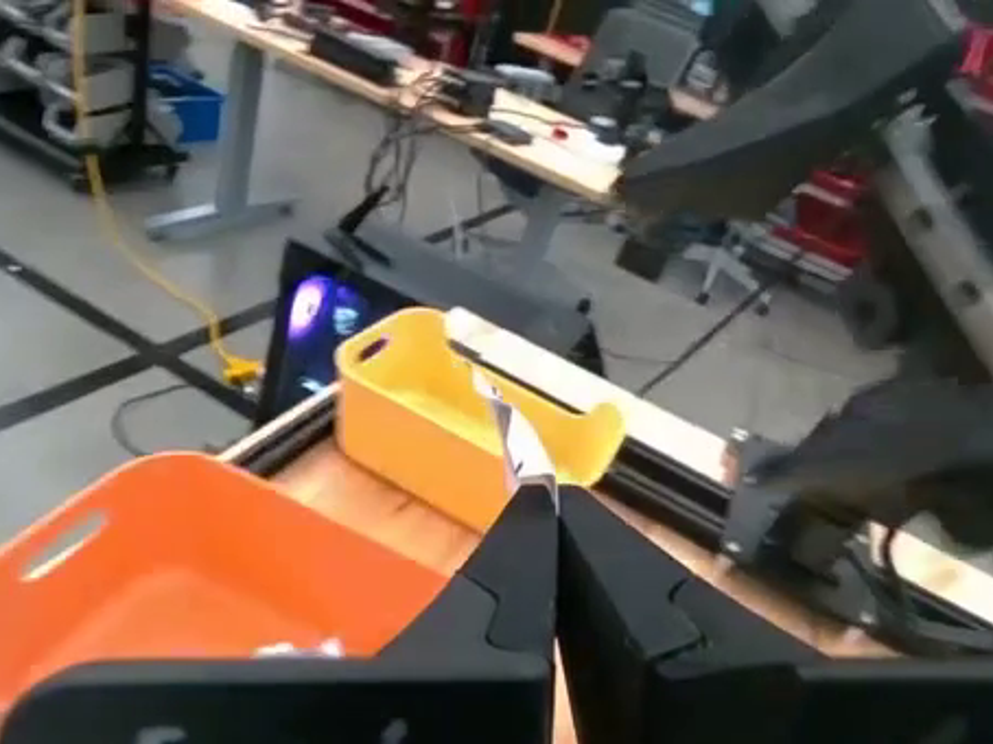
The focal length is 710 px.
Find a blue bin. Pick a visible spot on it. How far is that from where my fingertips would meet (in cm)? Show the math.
Where the fingertips would meet: pixel (557, 524), depth ≈ 11.0 cm
Blue bin: pixel (195, 101), depth ≈ 298.3 cm
Ahead = object depth - fingertip depth = 298.3 - 11.0 = 287.3 cm
Right of the fingertips ≈ -126.4 cm
Down from the fingertips ≈ -128.5 cm
Straight-line distance = √(ahead² + right² + down²) = √(287.3² + (-126.4)² + (-128.5)²) = 339.2 cm
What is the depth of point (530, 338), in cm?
117.8
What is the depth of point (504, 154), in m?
1.724
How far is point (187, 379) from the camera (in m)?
1.888
